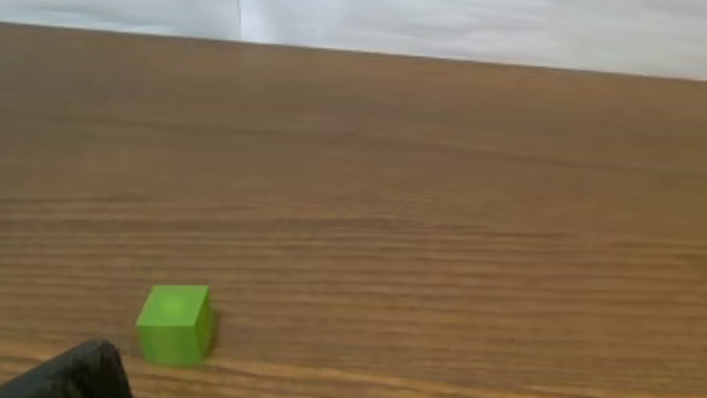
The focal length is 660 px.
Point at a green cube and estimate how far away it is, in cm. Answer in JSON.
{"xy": [175, 322], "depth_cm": 30.0}
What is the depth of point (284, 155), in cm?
47.3
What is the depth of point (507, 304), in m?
0.36
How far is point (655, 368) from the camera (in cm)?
32.7
